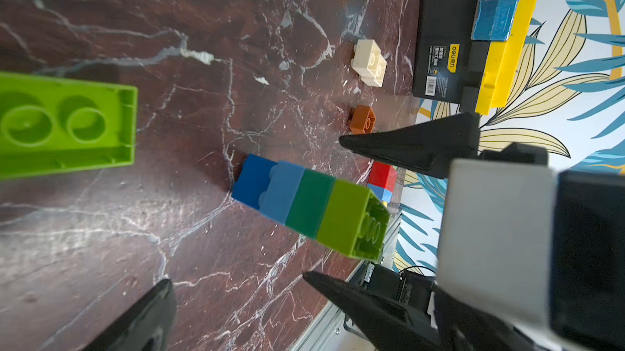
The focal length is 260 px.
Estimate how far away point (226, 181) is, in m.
0.18
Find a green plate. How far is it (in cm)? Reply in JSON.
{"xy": [31, 125], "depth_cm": 9.0}
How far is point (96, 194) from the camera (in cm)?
11.9
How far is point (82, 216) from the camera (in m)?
0.12
